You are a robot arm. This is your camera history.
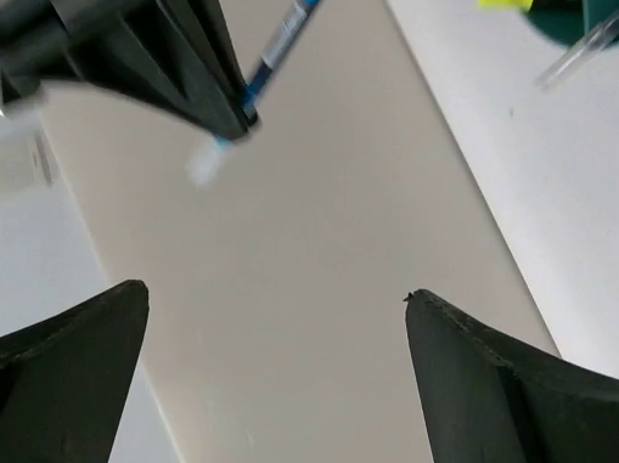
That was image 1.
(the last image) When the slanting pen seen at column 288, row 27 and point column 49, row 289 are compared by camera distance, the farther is point column 49, row 289.
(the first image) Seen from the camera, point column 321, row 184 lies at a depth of 65.2 centimeters.
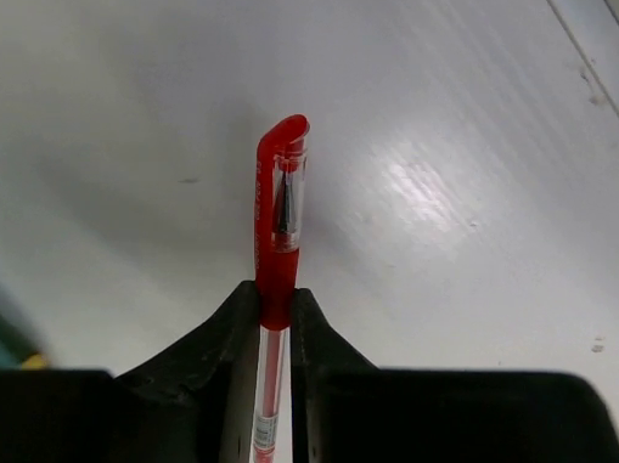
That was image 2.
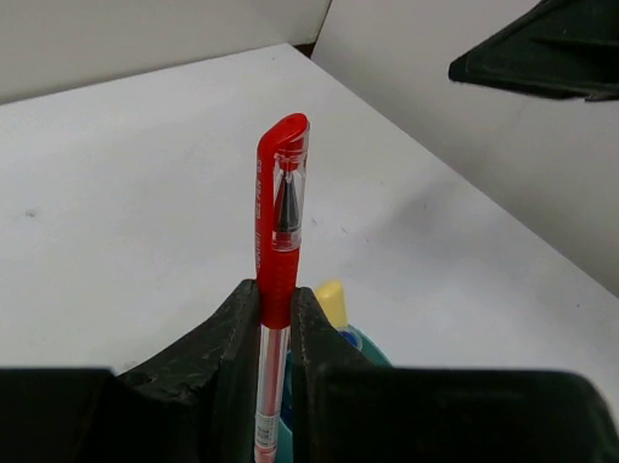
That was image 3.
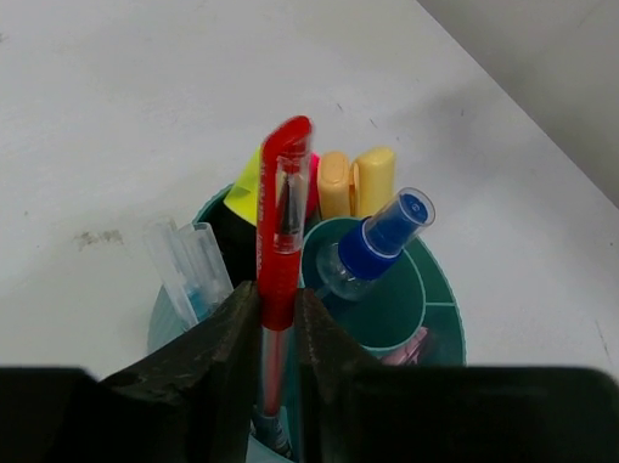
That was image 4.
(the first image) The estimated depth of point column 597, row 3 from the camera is 25.3 centimeters.
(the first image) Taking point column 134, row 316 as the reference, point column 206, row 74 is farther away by 8.5 centimeters.
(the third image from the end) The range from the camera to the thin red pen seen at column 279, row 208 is 12.4 centimeters.
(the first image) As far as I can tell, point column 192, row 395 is 58.1 centimeters from the camera.
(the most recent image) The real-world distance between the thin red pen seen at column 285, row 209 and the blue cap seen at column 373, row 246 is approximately 7.5 centimeters.
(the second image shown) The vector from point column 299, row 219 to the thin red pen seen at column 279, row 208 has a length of 0.9 centimeters.
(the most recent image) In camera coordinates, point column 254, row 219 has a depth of 21.9 centimeters.
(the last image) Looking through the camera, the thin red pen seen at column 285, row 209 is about 12.3 centimeters away.
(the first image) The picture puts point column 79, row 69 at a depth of 22.5 centimeters.
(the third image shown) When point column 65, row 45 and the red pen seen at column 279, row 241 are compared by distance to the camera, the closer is the red pen seen at column 279, row 241.
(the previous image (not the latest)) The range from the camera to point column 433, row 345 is 47.7 centimeters.
